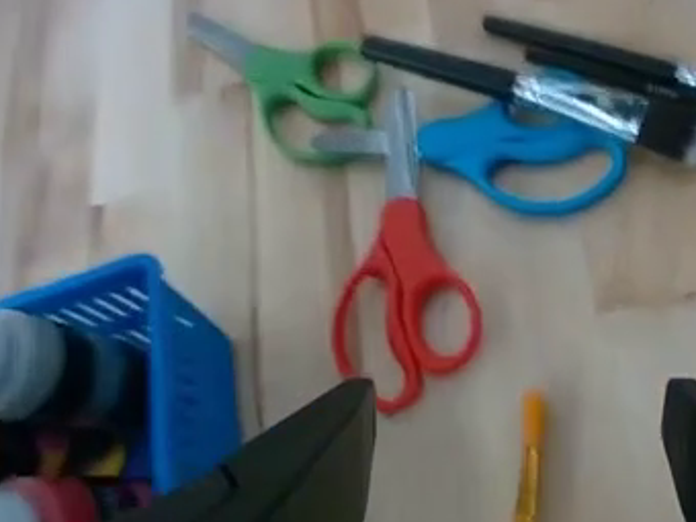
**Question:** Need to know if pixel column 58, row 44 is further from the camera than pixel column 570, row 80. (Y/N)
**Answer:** Y

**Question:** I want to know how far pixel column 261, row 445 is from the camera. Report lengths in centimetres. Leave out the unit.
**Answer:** 8.2

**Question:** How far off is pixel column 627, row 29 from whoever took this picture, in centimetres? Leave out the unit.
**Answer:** 24.3

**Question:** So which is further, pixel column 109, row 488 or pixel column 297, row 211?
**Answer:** pixel column 297, row 211

